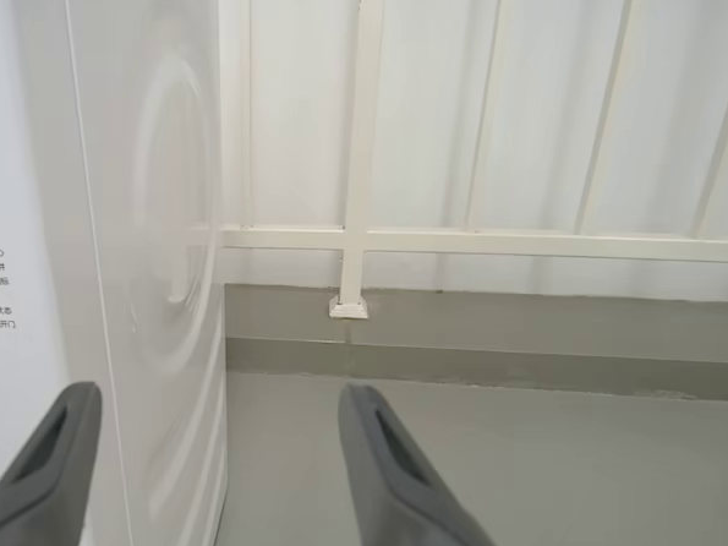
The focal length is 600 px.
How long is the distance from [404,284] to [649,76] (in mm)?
565

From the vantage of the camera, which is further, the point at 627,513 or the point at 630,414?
the point at 630,414

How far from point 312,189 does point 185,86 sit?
812 mm

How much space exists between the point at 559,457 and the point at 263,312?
0.586 metres

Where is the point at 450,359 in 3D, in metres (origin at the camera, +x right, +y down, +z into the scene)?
(0.151, 0.159, 1.162)

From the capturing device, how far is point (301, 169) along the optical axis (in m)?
1.267

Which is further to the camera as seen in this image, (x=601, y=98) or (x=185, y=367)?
(x=601, y=98)

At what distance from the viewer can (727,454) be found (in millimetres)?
1051

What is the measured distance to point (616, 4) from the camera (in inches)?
49.01

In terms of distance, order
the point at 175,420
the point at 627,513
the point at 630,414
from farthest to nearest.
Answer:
the point at 630,414
the point at 627,513
the point at 175,420

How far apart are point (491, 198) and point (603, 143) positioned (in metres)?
0.218

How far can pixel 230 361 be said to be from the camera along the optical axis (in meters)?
1.138

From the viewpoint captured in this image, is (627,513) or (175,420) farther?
(627,513)

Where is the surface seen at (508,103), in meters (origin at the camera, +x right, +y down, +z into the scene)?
(0.255, -0.313, 1.280)

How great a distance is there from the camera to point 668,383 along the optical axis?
1193 millimetres

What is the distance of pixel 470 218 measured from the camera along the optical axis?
1249 mm

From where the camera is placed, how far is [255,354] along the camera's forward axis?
1141 mm

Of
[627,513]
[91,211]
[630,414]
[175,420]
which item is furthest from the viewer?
[630,414]

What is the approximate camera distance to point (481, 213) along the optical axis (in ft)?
4.374

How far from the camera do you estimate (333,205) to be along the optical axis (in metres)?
1.290

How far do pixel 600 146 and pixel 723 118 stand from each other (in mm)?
257

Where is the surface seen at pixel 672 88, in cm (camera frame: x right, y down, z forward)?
(52.8, -31.9, 127.6)

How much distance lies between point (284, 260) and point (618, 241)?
62.5cm
